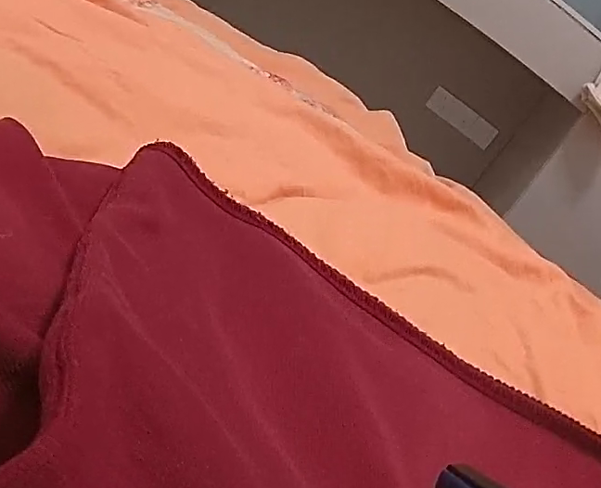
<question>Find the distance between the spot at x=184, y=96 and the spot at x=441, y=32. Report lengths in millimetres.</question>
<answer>1850 millimetres</answer>
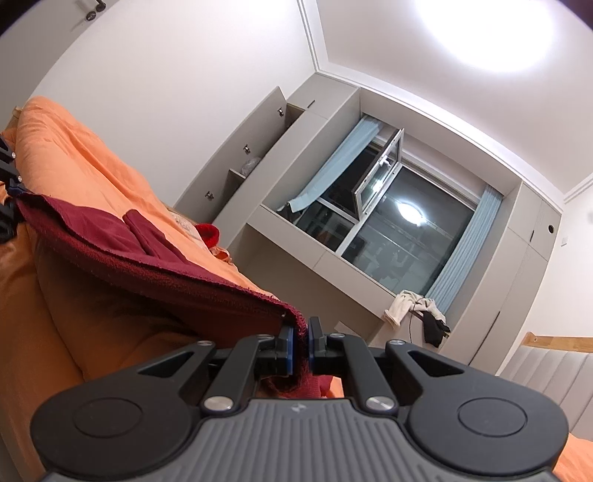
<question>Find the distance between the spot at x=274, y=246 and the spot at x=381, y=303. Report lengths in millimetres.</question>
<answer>1190 millimetres</answer>
